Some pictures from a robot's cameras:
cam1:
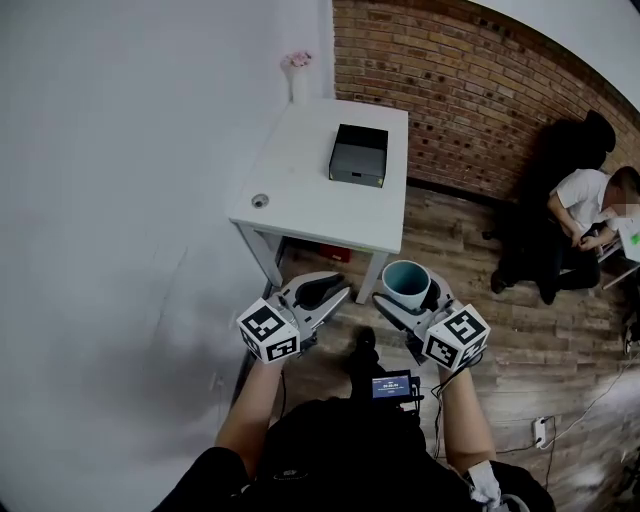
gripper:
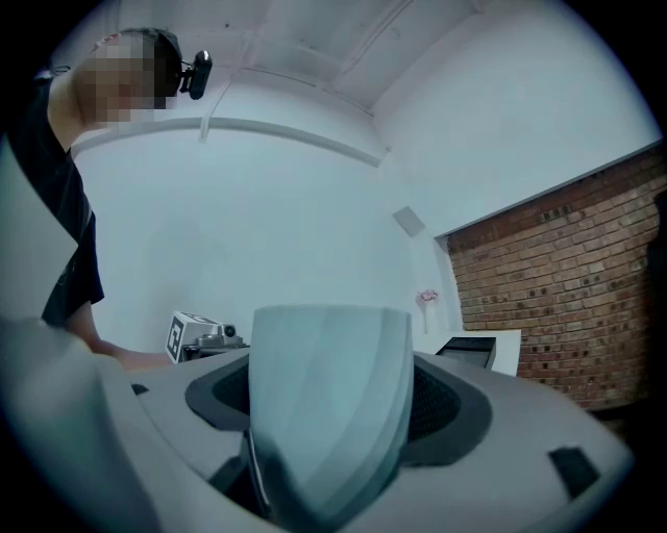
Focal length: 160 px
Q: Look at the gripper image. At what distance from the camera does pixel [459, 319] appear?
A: 0.888m, roughly.
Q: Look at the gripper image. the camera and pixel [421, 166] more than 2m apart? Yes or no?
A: no
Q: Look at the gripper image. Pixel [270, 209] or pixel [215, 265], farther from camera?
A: Pixel [270, 209], I'd say.
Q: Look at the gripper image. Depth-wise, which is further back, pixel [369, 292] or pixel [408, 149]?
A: pixel [408, 149]
